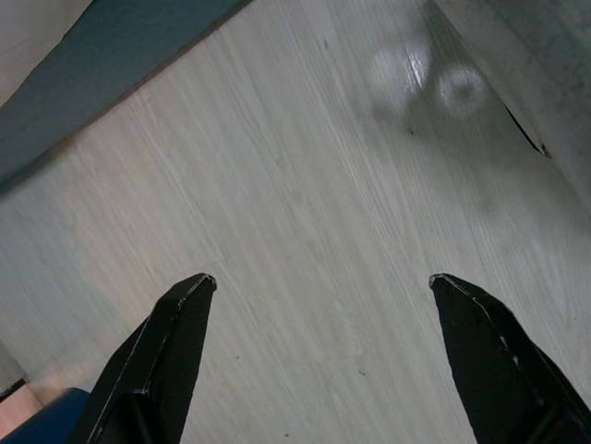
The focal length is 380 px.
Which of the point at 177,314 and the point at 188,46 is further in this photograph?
the point at 188,46

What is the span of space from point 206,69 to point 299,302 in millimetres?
375

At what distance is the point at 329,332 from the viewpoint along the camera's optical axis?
610mm

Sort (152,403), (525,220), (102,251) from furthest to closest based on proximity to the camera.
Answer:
1. (102,251)
2. (525,220)
3. (152,403)

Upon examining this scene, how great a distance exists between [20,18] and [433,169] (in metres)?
0.429

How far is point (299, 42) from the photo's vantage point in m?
0.466

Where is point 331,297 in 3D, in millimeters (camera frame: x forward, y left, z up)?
(586, -52, -117)

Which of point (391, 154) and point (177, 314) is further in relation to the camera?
point (391, 154)

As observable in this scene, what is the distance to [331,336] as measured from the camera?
2.002 ft

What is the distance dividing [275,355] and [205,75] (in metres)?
0.467

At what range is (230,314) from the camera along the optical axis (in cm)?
66.0

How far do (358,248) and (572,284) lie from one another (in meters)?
0.265

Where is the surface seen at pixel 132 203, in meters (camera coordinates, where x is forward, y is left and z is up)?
(0.663, 0.292, 0.031)

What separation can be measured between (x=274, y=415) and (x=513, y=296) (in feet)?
1.559

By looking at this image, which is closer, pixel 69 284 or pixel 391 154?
pixel 391 154

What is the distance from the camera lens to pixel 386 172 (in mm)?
492

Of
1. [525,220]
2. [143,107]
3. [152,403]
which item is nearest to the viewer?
[152,403]

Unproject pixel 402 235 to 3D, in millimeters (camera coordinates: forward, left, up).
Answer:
(513, -141, -19)

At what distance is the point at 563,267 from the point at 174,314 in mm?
510

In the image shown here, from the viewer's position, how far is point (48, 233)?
0.806m

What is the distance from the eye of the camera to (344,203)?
0.525m

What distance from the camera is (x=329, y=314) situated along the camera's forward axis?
0.598 m

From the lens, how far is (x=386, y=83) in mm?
455
